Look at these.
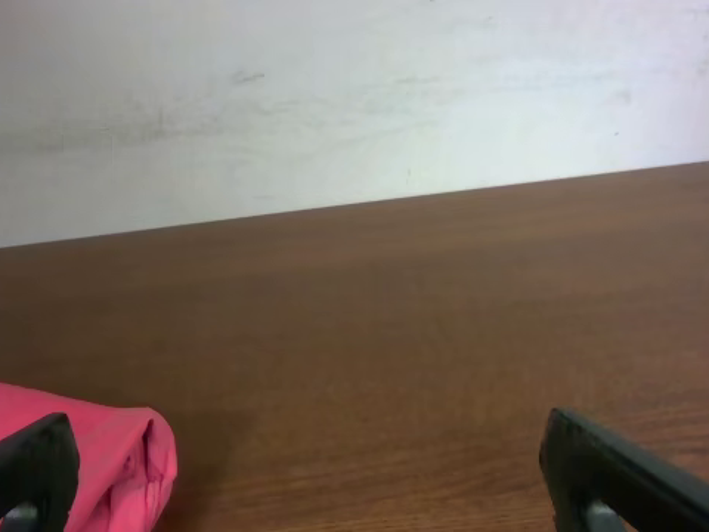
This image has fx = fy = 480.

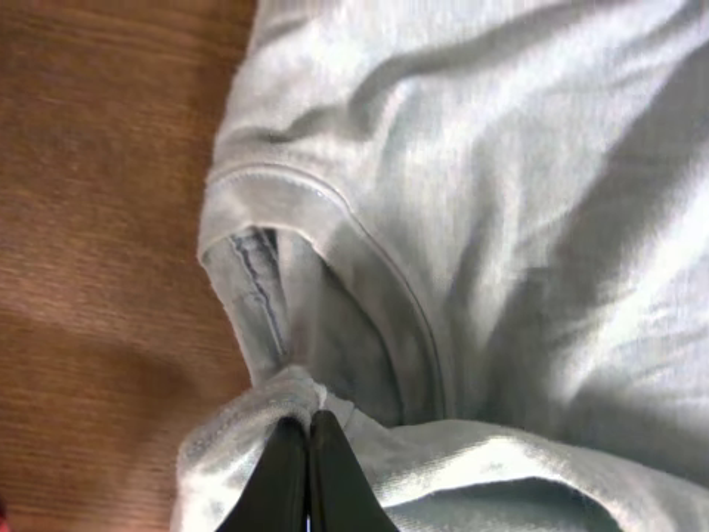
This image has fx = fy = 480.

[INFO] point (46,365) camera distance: 14 cm.
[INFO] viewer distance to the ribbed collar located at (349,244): 14 cm.
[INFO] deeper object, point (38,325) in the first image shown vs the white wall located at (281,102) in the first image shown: The white wall located at (281,102) in the first image shown.
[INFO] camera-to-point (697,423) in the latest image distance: 16 cm.
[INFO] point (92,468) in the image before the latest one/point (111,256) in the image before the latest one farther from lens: Point (111,256) in the image before the latest one.
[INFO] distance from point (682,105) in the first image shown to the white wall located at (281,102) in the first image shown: 49 cm.
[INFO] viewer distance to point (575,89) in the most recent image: 14 cm.
